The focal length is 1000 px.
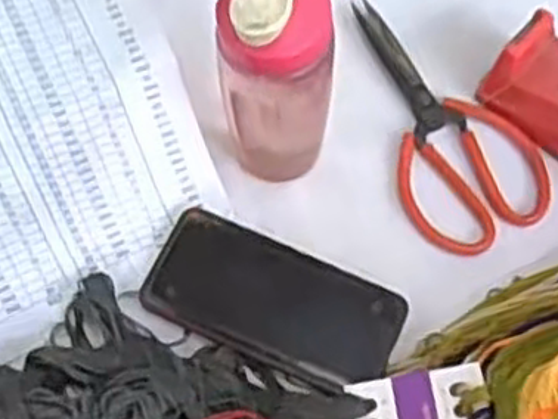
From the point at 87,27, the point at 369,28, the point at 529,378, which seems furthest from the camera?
the point at 369,28

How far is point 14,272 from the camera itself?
659 mm

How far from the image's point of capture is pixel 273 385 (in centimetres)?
64.3

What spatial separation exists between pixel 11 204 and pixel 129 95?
104 millimetres

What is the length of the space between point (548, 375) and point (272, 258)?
0.639 ft

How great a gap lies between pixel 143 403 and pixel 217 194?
16.2cm

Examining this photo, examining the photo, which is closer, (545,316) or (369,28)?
(545,316)

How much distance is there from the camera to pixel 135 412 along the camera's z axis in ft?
1.99

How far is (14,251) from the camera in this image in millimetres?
659

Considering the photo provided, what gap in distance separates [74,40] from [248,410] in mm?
264

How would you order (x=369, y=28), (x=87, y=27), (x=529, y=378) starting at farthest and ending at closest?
(x=369, y=28) > (x=87, y=27) > (x=529, y=378)

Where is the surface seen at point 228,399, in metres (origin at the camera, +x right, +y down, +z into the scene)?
(-0.032, 0.120, 0.629)

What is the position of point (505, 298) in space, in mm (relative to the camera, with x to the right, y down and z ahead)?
(154, 61, 670)

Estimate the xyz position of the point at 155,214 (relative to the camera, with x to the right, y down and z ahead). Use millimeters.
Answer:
(-84, 4, 688)

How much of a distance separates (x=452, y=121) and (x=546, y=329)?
0.18m

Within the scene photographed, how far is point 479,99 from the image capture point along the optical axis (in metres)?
0.72

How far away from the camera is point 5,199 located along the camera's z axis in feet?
2.12

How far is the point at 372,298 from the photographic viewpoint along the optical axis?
0.65 metres

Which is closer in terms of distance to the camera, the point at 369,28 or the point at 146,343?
the point at 146,343

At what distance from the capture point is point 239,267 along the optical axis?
66.5 cm

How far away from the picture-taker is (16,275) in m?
0.66

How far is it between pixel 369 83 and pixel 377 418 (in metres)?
0.25

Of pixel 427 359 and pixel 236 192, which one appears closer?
pixel 427 359
